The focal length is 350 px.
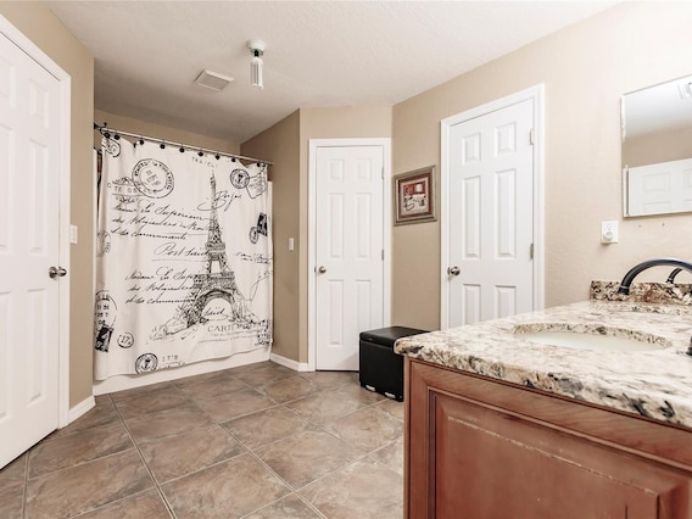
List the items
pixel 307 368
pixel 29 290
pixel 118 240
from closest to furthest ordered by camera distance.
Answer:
pixel 29 290 → pixel 118 240 → pixel 307 368

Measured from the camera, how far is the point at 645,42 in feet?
5.64

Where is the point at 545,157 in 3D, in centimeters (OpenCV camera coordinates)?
(121, -62, 210)

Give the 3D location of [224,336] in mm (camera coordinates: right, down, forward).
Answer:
(-1101, 705, 3204)

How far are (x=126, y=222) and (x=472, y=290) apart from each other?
2.64 meters

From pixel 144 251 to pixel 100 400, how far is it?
110cm

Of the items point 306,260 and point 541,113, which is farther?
point 306,260

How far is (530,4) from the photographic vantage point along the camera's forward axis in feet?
6.09

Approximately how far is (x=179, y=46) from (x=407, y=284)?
2.35m

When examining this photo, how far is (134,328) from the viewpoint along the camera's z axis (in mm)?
2730

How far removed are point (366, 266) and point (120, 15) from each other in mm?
2338

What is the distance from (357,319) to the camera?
10.3 ft

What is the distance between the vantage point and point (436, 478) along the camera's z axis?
675 millimetres

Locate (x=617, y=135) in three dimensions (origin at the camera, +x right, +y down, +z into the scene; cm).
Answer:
(142, -65, 181)

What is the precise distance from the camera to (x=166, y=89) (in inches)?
113

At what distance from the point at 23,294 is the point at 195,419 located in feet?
3.73

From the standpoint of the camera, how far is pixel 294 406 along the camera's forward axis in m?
2.37

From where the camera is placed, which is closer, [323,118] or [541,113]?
[541,113]

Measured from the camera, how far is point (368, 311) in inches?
123

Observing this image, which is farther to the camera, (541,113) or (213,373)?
(213,373)

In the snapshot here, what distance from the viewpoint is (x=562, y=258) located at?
2.02 meters

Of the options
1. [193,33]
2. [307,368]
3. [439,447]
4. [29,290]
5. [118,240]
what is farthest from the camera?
[307,368]

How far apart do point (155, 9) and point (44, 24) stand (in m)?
0.58
